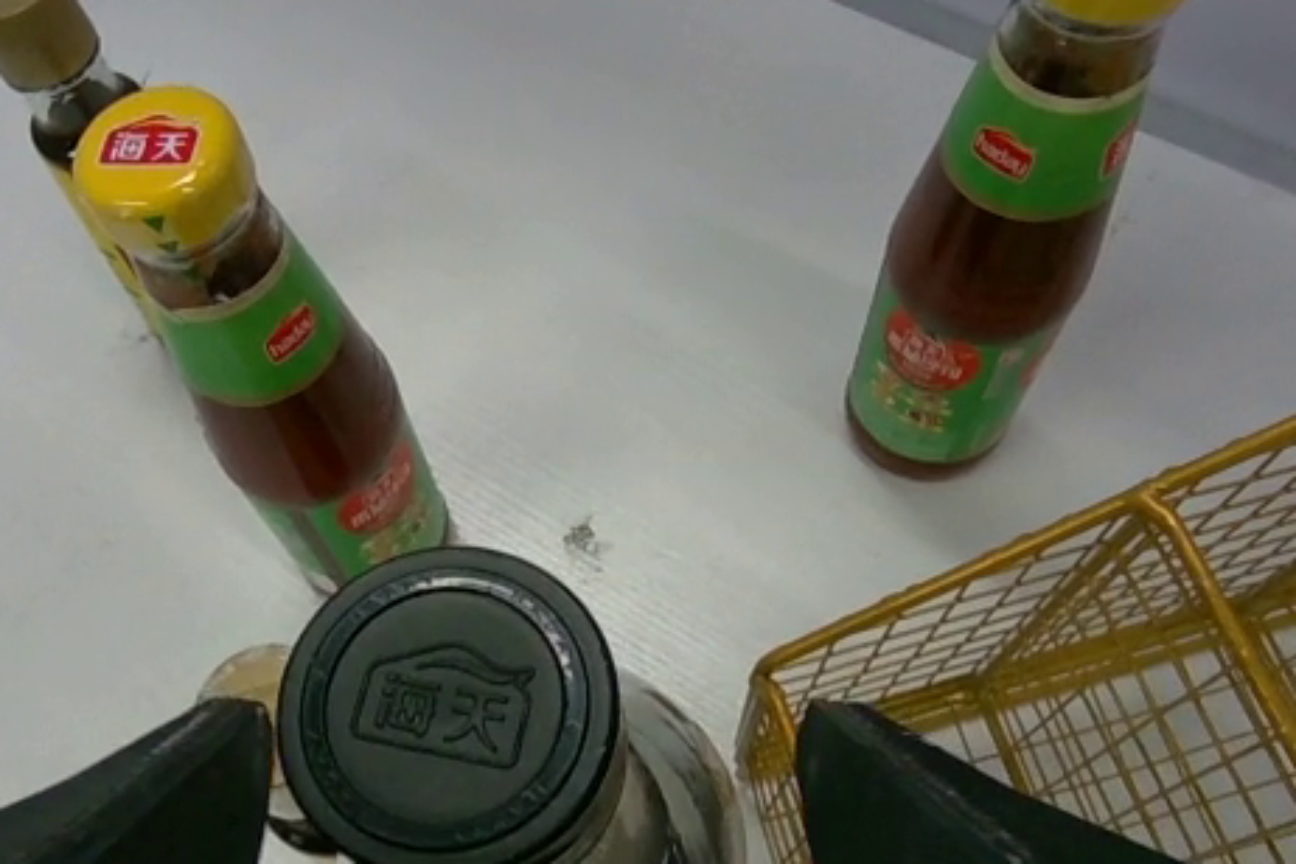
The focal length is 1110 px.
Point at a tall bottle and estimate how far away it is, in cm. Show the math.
Position in the image: (997, 231)
Opposite edges: (940, 135), (1106, 210)
Span in pixels = √((1106 − 940)² + (210 − 135)²) = 182 px
Real span ≈ 4.2 cm
Depth = focal length × real span ÷ span in pixels = 1110 × 4.2 ÷ 182 = 25.6 cm
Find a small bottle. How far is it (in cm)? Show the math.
Position in the image: (298, 399)
Opposite edges: (181, 372), (334, 295)
Span in pixels = √((334 − 181)² + (372 − 295)²) = 171 px
Real span ≈ 3.9 cm
Depth = focal length × real span ÷ span in pixels = 1110 × 3.9 ÷ 171 = 25.3 cm
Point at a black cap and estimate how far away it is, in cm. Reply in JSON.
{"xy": [447, 713], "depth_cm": 9.9}
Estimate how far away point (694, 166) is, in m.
0.428
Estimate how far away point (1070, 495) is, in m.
0.360
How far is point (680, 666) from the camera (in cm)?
35.1
